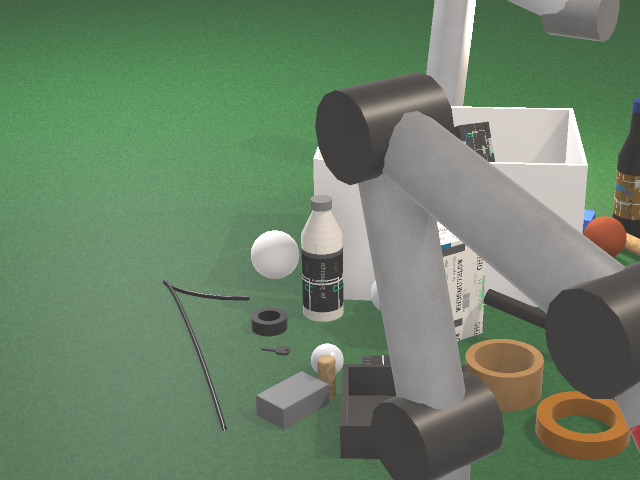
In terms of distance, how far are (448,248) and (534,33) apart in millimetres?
1792

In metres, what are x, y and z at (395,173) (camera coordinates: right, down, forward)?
(0.066, -0.058, 1.001)

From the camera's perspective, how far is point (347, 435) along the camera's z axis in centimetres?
131.6

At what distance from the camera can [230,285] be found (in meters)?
1.75

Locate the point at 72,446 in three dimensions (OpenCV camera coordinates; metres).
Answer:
(-0.294, 0.246, 1.362)

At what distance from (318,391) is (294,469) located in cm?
13.0

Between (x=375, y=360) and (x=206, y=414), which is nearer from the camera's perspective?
(x=206, y=414)

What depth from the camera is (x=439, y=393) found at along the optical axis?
3.479ft

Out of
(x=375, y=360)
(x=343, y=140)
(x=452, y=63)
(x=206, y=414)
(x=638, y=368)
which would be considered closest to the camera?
(x=638, y=368)

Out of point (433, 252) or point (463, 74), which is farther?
point (463, 74)

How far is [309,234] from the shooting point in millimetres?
1594

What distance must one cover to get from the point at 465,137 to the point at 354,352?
1.195ft

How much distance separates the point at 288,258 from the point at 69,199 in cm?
55.2

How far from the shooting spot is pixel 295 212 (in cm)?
201.1

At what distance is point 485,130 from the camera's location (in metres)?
1.70

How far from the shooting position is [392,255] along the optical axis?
1.04m

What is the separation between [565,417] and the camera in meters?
1.40
